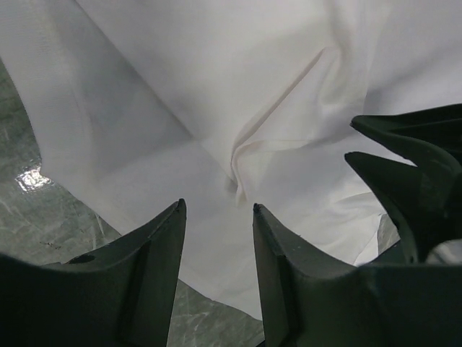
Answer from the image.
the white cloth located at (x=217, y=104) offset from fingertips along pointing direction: 8.2 cm
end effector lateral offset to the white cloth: 0.4 cm left
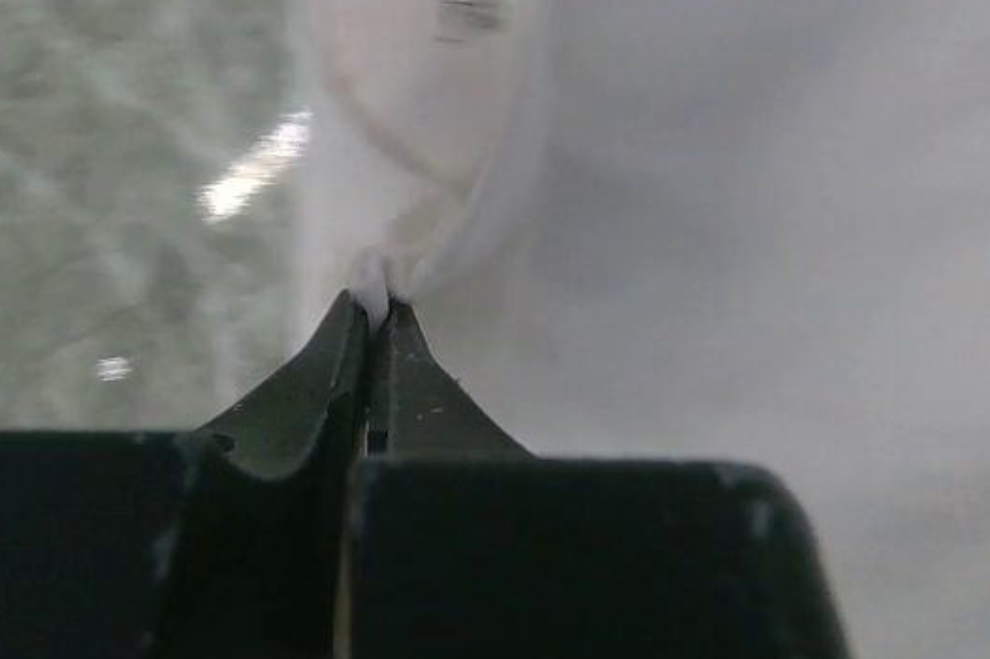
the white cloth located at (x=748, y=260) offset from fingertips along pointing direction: 1.3 cm
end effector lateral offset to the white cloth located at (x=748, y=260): 7.8 cm right
